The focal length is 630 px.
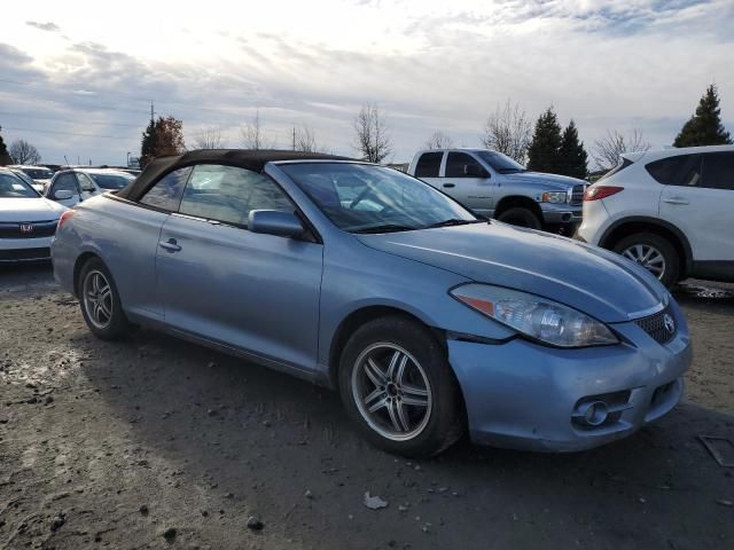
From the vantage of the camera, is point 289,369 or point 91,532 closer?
point 91,532

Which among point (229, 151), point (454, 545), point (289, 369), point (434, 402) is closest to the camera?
point (454, 545)

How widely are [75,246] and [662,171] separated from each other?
20.0ft

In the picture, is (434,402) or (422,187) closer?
(434,402)

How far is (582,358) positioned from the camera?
9.01 feet

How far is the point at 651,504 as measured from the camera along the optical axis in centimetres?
280

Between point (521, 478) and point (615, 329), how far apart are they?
85cm

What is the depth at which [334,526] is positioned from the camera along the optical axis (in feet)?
8.59

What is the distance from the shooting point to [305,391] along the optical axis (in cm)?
412

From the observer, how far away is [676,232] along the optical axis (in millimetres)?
6898

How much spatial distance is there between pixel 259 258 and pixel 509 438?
5.74 feet

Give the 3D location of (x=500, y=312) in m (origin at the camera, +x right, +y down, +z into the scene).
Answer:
(0.61, 0.17, 2.85)

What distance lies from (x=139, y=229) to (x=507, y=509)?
3.22m

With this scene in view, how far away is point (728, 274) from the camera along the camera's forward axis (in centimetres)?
662

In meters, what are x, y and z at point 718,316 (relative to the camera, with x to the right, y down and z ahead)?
(3.55, 0.42, 6.36)

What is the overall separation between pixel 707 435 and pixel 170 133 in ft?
226

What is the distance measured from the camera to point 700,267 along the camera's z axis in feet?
22.3

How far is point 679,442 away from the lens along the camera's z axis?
3412 millimetres

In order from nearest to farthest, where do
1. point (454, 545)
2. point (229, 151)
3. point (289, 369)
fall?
point (454, 545)
point (289, 369)
point (229, 151)

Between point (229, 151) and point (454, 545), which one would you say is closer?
point (454, 545)

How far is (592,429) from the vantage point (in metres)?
2.79

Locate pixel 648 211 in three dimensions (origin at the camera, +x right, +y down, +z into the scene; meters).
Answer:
(3.14, -0.71, 7.02)

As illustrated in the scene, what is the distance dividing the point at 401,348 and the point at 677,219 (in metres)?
5.08
